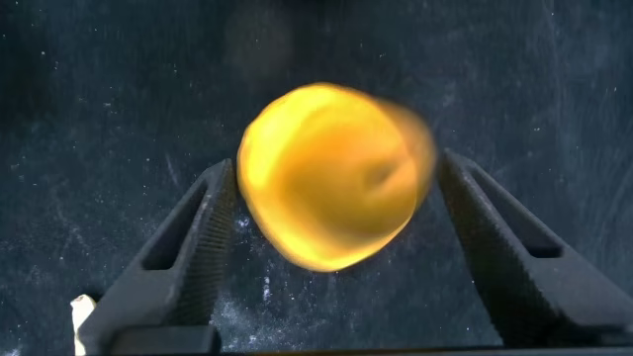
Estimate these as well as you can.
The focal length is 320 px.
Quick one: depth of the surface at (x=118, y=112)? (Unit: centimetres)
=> 12
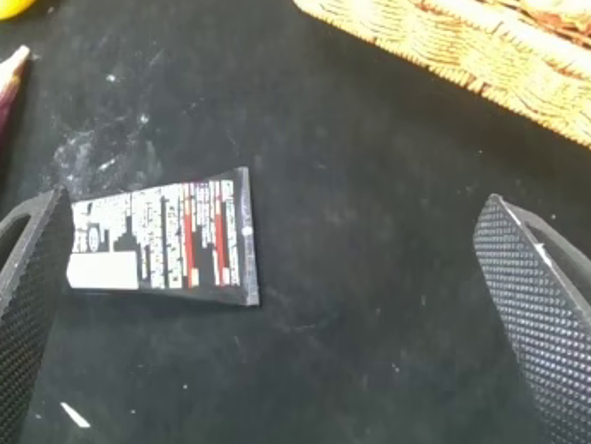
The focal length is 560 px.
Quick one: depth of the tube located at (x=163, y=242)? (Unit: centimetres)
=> 29
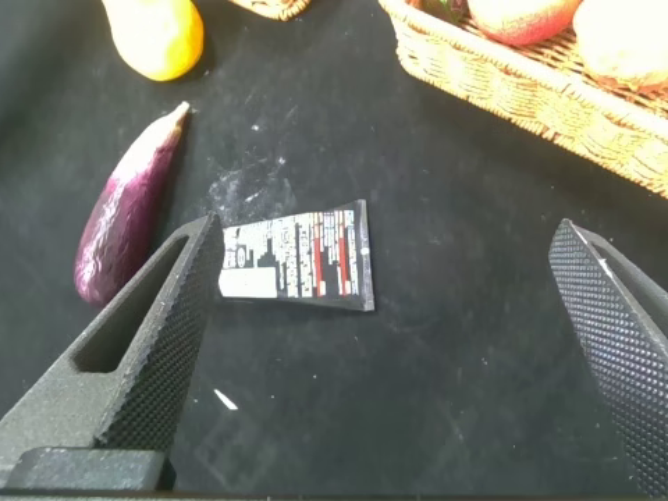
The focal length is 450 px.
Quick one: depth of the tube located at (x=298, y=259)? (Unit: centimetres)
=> 30
